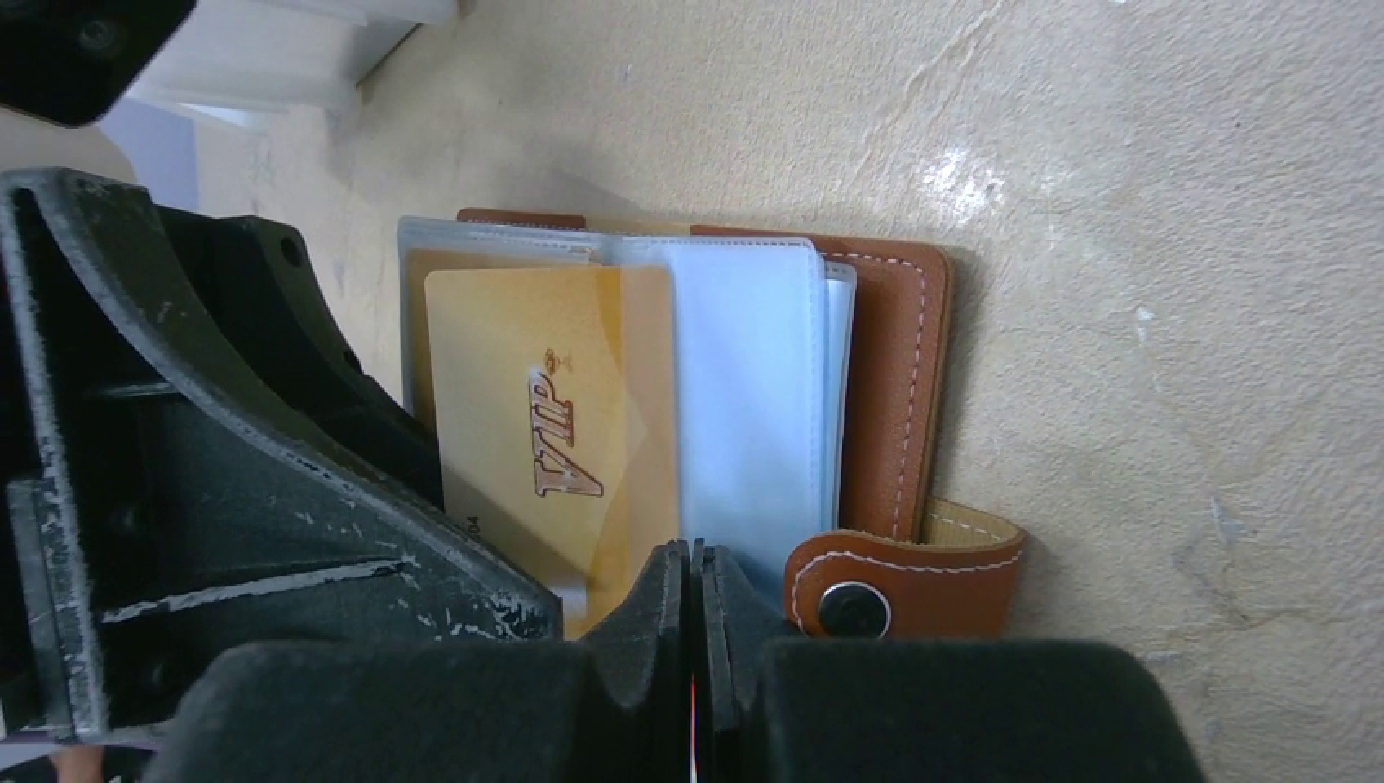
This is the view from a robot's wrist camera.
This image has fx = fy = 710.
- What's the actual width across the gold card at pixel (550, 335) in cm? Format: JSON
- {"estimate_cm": 4.5}
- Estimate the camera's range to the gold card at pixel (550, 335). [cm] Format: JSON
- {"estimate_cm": 12.9}
